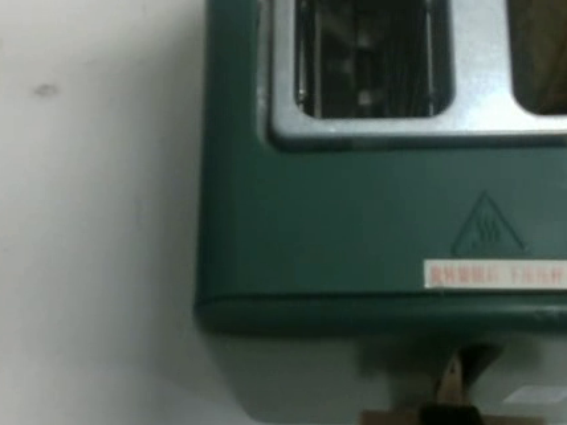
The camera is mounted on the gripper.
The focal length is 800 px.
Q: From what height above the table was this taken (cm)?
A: 31.7 cm
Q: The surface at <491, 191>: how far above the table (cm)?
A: 16.5 cm
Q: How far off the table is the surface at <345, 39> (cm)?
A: 7.2 cm
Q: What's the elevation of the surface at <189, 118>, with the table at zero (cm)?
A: 0.0 cm
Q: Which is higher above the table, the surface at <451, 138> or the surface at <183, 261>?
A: the surface at <451, 138>
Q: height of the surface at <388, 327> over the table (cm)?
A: 15.7 cm
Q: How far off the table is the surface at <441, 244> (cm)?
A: 16.4 cm
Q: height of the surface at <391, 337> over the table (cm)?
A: 15.4 cm
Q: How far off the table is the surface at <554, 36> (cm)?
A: 14.5 cm
